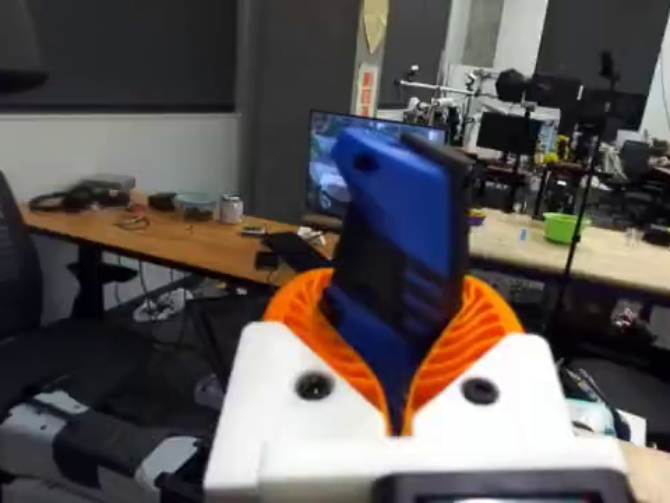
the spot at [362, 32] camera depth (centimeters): 293.5
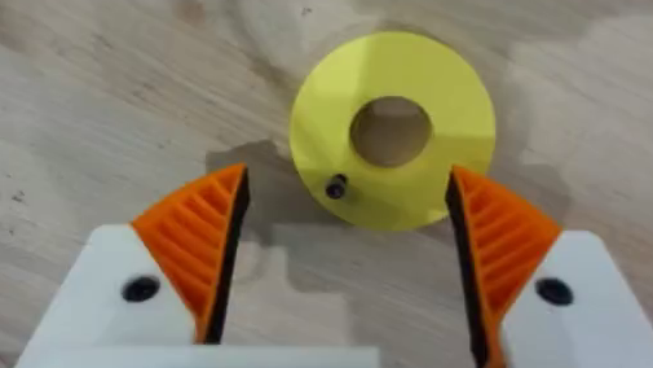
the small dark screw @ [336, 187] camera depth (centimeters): 21.4
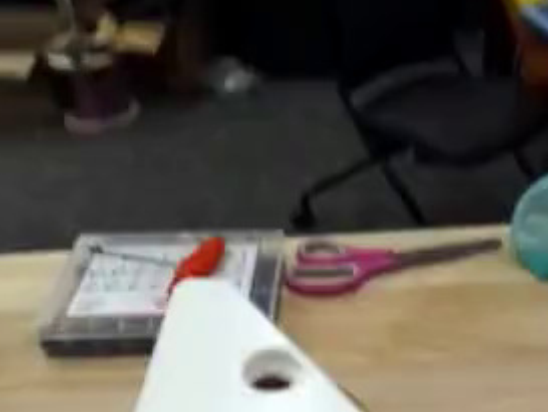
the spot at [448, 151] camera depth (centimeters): 176.6
